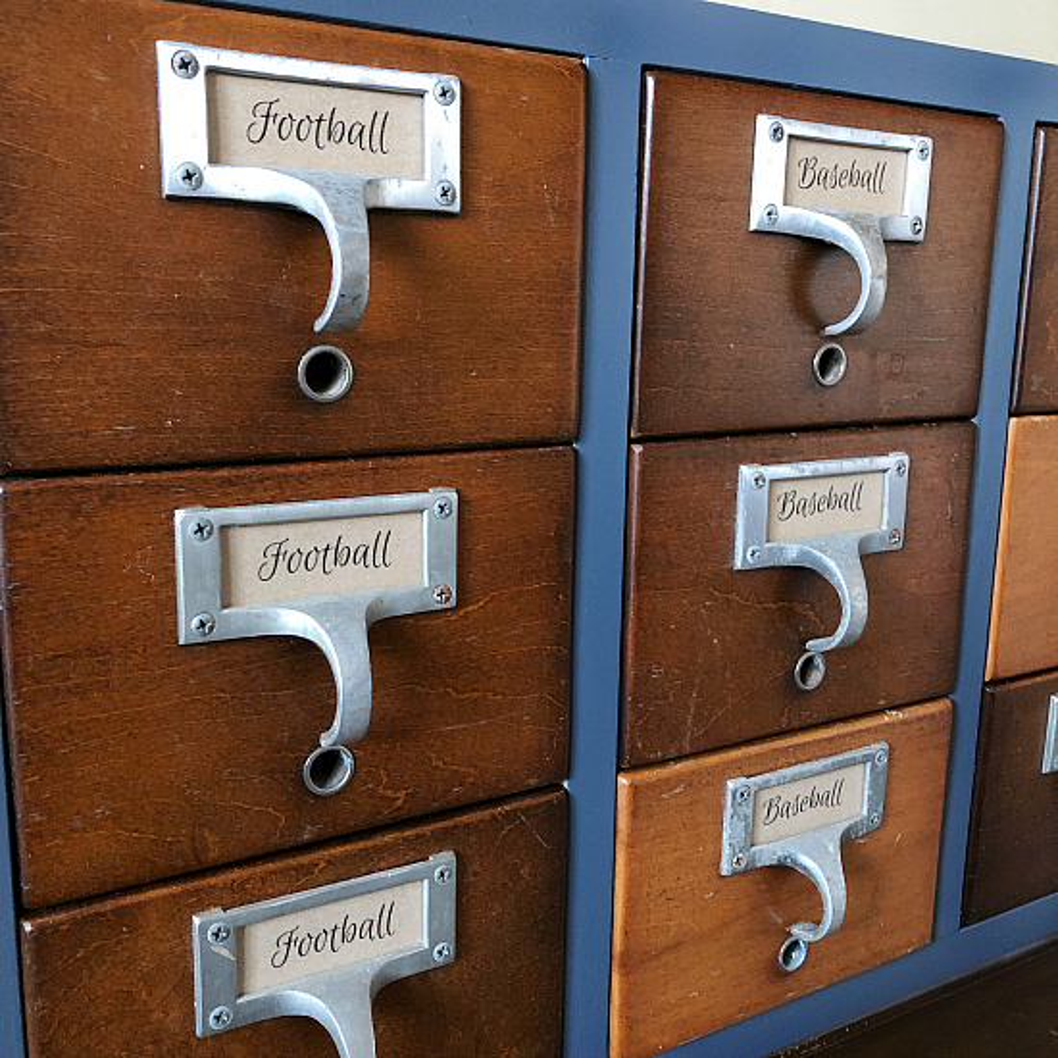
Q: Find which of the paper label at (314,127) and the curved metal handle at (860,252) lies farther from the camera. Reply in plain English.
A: Of the paper label at (314,127) and the curved metal handle at (860,252), the camera is farther from the curved metal handle.
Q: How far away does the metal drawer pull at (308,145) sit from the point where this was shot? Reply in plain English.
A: Measured from the camera, the metal drawer pull at (308,145) is 441 millimeters away.
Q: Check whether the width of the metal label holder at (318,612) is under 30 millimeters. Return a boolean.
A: False
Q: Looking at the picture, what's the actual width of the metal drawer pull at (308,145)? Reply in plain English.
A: To fit around the metal drawer pull at (308,145), the fingers should spread 81 millimeters.
